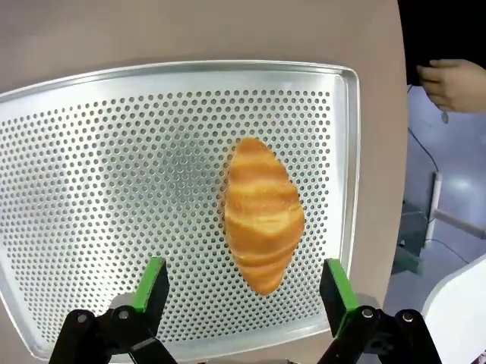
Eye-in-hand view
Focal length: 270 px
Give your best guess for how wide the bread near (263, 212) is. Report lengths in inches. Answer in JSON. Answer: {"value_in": 2.6}
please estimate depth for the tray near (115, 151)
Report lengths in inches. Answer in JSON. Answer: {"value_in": 8.5}
